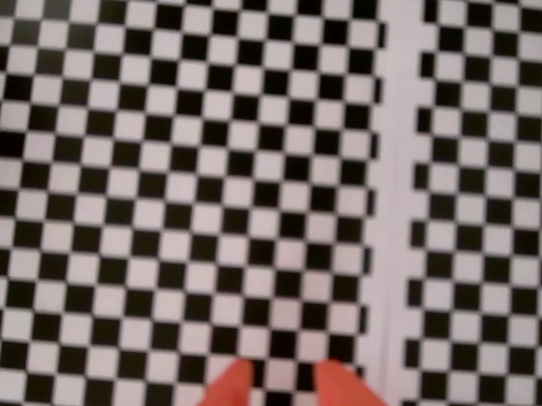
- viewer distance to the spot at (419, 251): 95 mm.
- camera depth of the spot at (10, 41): 98 mm.
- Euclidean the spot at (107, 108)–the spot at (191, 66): 22 mm.
